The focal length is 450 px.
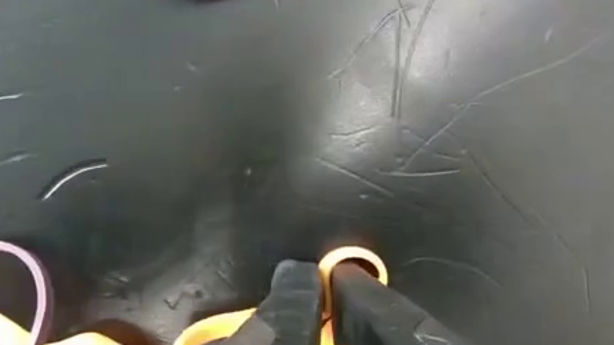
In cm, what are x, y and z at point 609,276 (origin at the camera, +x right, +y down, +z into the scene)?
(7.2, 2.5, 10.8)

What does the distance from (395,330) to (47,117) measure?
81 millimetres

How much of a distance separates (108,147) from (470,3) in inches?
3.23

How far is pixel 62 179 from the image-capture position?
94mm

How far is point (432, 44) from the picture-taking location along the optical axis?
97mm

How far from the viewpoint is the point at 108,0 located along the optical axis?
0.295 feet

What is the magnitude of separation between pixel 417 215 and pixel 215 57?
0.06m

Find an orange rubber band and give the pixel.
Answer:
(354, 252)

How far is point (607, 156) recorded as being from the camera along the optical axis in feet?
0.34

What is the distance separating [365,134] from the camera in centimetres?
9.8

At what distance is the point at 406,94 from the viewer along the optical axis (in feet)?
0.32

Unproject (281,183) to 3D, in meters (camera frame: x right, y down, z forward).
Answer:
(-0.006, 0.003, 0.098)

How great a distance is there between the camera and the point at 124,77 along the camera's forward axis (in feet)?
0.30

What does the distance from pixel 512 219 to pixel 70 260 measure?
0.332 feet

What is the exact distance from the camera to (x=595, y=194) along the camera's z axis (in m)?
0.10
